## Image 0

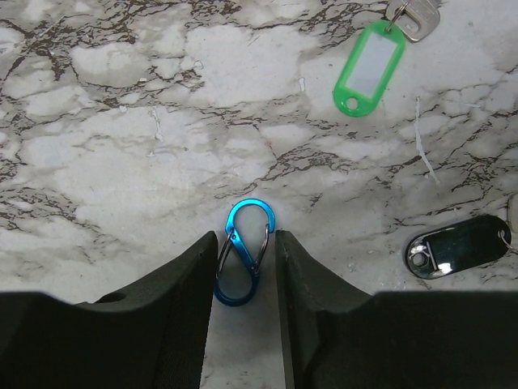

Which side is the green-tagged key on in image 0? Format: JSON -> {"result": "right"}
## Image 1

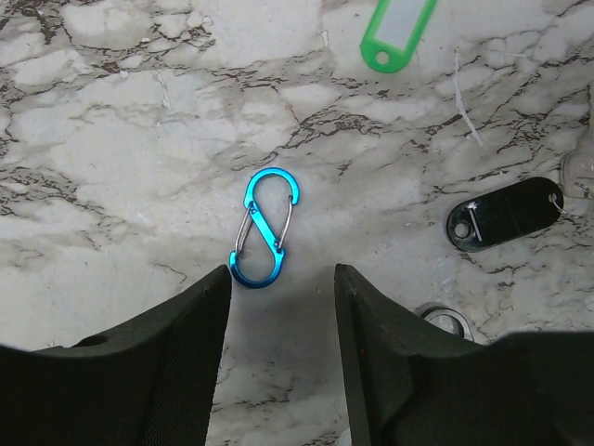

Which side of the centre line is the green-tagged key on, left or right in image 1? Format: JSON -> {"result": "right"}
